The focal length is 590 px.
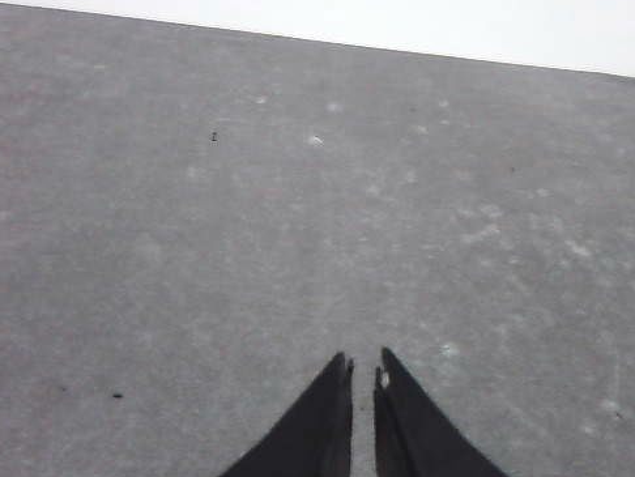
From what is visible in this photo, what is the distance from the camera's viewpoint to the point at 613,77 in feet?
2.375

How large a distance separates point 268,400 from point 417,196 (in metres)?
0.212

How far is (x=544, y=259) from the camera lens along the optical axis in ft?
1.214

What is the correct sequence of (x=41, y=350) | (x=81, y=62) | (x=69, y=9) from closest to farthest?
1. (x=41, y=350)
2. (x=81, y=62)
3. (x=69, y=9)

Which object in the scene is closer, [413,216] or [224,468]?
[224,468]

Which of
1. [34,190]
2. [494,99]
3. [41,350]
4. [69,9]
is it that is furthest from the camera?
[69,9]

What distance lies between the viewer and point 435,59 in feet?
2.303

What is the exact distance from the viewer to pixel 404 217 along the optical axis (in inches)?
15.56

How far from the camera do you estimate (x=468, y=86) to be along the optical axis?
63.0 centimetres

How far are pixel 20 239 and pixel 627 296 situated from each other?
13.68 inches

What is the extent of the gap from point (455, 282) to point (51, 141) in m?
0.294

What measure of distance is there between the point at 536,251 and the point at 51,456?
0.290 meters

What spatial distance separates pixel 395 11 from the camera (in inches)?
27.20

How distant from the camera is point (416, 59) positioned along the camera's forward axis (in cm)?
69.3

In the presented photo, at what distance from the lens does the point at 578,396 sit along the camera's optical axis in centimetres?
27.7

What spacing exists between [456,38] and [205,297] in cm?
53.4

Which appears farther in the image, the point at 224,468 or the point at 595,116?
the point at 595,116

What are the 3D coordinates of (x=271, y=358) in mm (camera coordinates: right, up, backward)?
(-21, -56, -279)

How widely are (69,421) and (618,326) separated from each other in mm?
277

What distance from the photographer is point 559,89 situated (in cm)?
66.2

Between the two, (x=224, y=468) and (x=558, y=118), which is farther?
(x=558, y=118)

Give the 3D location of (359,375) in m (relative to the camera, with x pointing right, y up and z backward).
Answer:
(0.020, -0.064, -0.275)

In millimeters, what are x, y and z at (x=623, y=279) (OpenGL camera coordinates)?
(191, -25, -360)
